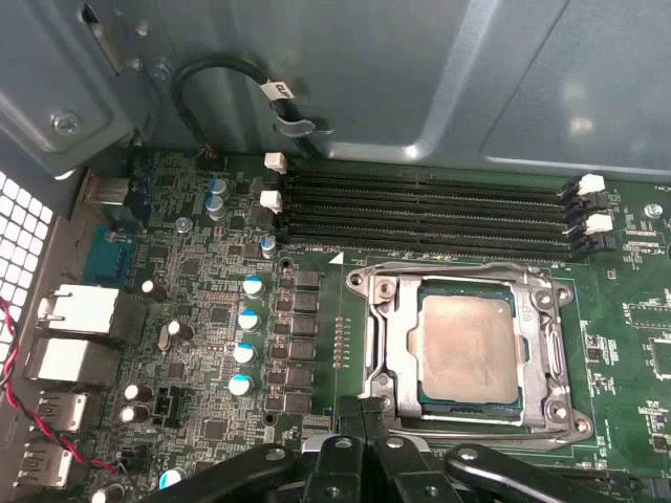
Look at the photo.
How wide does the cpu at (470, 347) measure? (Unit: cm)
4.3 centimetres
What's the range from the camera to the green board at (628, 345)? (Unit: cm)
About 18.1 centimetres from the camera.
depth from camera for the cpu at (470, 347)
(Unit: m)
I'd say 0.170 metres.
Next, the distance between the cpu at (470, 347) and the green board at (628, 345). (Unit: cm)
Close to 7.4 centimetres.
